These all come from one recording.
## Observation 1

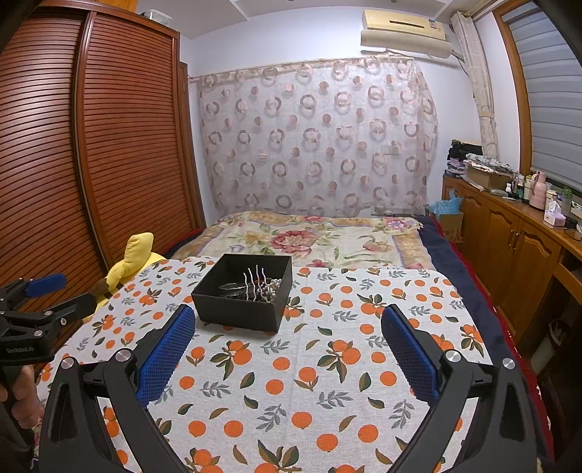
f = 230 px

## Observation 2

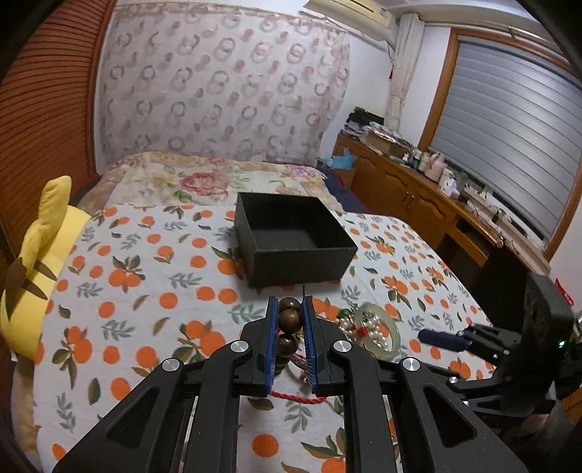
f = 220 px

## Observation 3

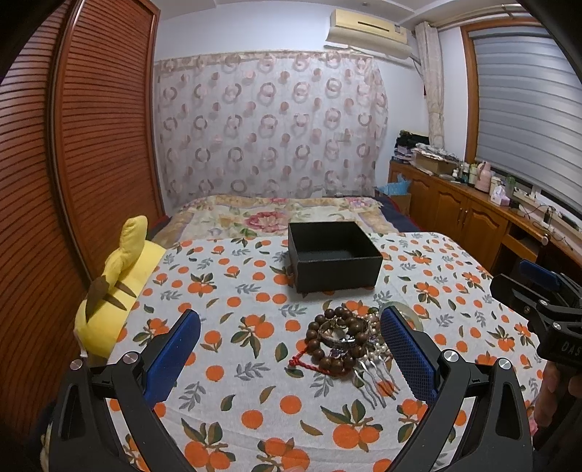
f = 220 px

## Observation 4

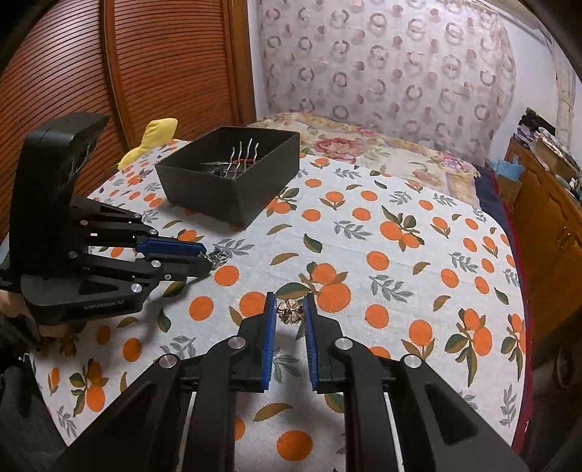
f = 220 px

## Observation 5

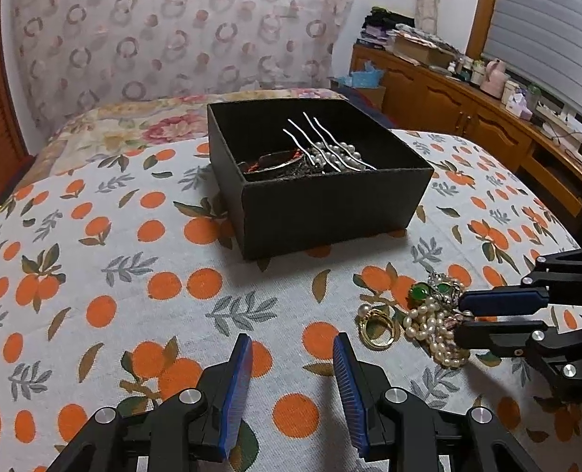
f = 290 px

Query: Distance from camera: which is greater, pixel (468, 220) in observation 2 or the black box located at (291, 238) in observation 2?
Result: Pixel (468, 220) in observation 2
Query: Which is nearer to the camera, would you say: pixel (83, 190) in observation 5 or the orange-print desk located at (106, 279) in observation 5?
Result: The orange-print desk located at (106, 279) in observation 5
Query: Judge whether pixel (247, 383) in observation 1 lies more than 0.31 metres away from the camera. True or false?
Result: False
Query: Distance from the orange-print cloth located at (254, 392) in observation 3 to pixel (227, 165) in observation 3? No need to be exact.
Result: 2.1 metres
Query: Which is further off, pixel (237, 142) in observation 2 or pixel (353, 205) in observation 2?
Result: Pixel (237, 142) in observation 2
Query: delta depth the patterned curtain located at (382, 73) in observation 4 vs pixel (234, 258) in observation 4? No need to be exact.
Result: 1.1 metres
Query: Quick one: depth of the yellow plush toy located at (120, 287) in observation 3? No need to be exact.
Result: 0.4 metres
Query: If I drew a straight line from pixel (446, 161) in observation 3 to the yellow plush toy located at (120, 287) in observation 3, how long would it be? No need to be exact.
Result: 2.1 metres
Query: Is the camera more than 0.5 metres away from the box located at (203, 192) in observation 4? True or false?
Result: False
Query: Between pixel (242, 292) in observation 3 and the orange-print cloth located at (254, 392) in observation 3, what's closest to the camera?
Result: The orange-print cloth located at (254, 392) in observation 3
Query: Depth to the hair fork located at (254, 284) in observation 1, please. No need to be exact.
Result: 0.4 metres
